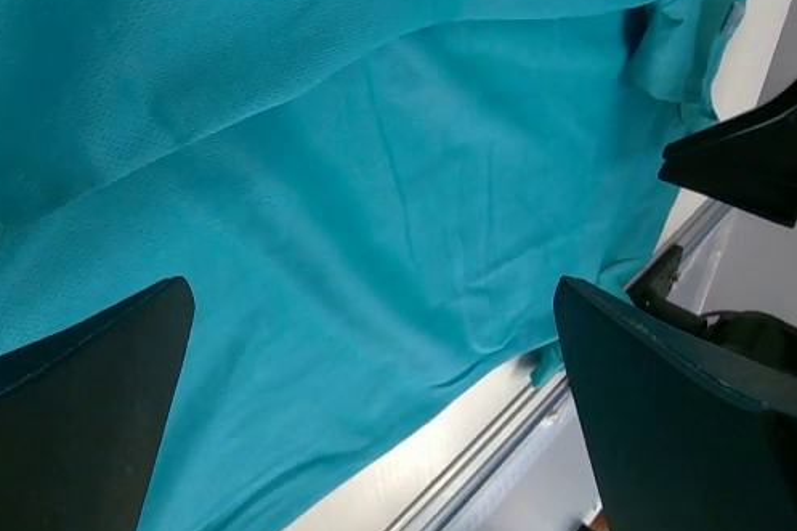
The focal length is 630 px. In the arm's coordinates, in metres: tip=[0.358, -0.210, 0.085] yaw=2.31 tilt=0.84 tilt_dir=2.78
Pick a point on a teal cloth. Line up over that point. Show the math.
Teal cloth: at (361, 79)
Where the gripper would land: (208, 188)
Error right in the picture ~ 0.063 m
Error up in the picture ~ 0.021 m
Picture right, in the arm's axes = (cos(yaw), sin(yaw)) = (cos(2.31), sin(2.31)) = (-0.674, 0.739)
Picture up, in the arm's axes = (-sin(yaw), cos(yaw)) = (-0.739, -0.674)
Move = error right * picture right + error up * picture up = 0.063 * (-0.674, 0.739) + 0.021 * (-0.739, -0.674) = (-0.058, 0.032) m
Target = tip + move = (0.358, -0.210) + (-0.058, 0.032) = (0.300, -0.178) m
Length of the move = sqrt((-0.058)**2 + 0.032**2) = 0.066 m
Lined up to begin with (within 0.02 m)? 0.066 >= 0.02, so no
